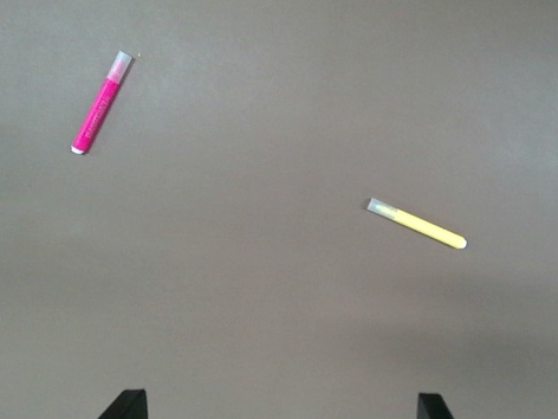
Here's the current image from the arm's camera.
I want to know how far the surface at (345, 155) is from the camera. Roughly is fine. Roughly 57 cm
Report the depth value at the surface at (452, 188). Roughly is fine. Roughly 56 cm
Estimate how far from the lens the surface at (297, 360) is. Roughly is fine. Roughly 60 cm
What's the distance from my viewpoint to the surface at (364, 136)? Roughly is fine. Roughly 56 cm
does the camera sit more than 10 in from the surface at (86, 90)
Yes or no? Yes
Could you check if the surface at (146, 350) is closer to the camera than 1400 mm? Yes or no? Yes
